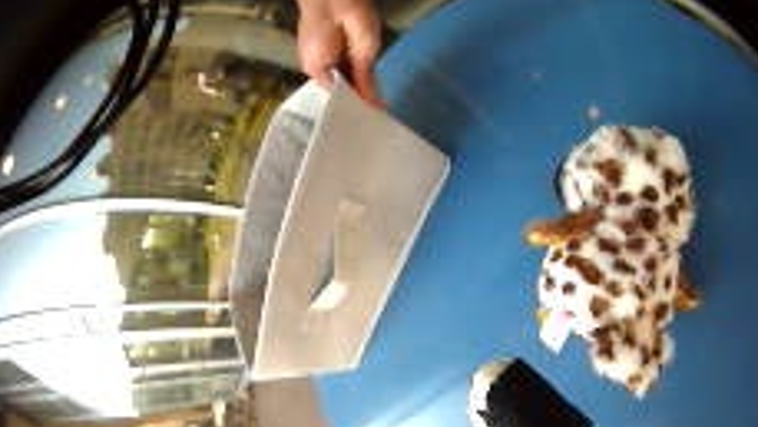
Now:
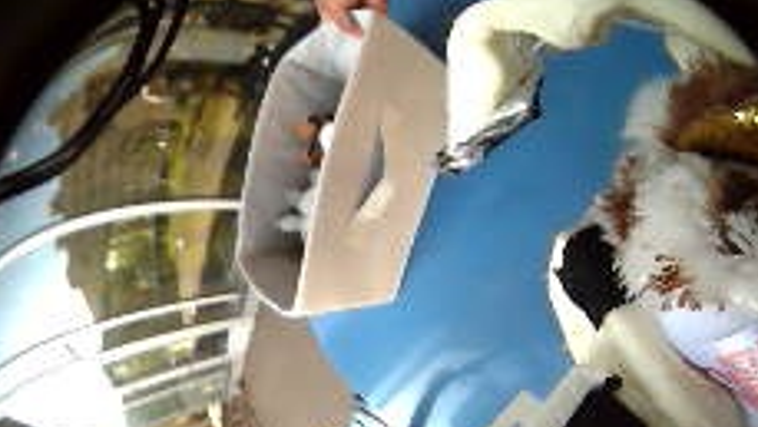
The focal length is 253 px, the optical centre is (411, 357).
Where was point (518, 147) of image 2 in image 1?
hidden
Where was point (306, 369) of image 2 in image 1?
[315, 393]
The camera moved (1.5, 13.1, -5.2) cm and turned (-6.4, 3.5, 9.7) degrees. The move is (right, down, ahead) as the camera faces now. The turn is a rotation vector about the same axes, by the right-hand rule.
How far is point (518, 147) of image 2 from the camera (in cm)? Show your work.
Same point in image 1: hidden, so can't triangulate
Depth ≈ 21.2 cm
